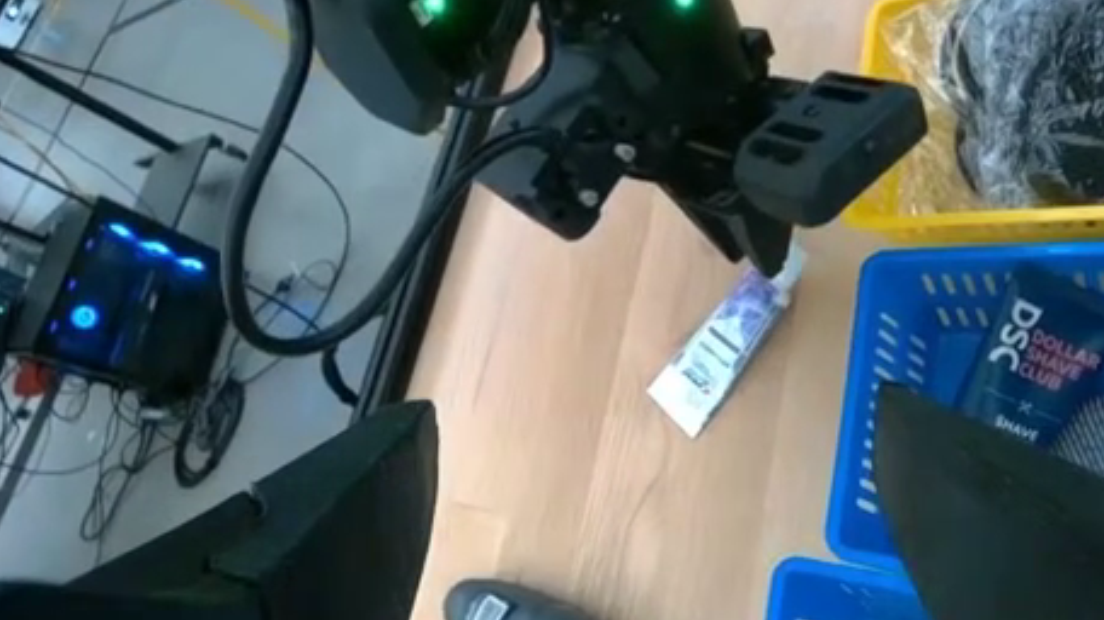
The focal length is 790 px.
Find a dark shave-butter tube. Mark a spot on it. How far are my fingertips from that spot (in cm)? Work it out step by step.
Where the fingertips would meet: pixel (647, 416), depth ≈ 11.0 cm
Dark shave-butter tube: pixel (1061, 328), depth ≈ 26.3 cm
Forward = object depth - fingertip depth = 26.3 - 11.0 = 15.3 cm
Right of the fingertips ≈ 15.4 cm
Down from the fingertips ≈ -0.2 cm
Total distance = √(forward² + right² + down²) = √(15.3² + 15.4² + (-0.2)²) = 21.7 cm
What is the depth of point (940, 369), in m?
0.315
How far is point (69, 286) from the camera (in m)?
2.195
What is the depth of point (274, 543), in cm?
6.5
